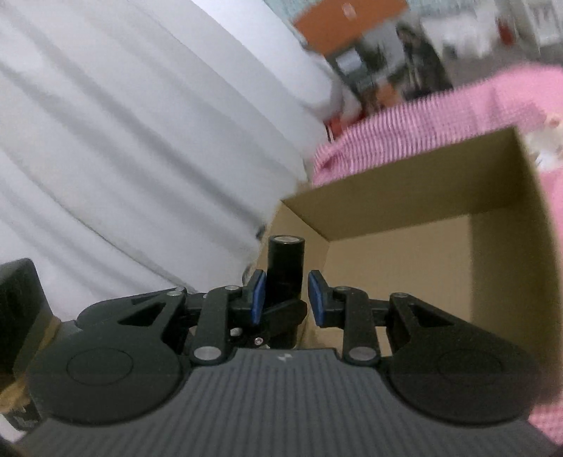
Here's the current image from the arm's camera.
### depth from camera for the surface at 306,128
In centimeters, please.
Close to 137 cm.

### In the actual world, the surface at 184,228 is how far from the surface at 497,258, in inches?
roughly 42 in

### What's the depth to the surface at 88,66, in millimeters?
It's 755 mm away.

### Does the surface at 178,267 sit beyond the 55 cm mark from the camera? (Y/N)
Y

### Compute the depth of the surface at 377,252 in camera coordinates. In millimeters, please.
Roughly 316 mm.

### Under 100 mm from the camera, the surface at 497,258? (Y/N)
N

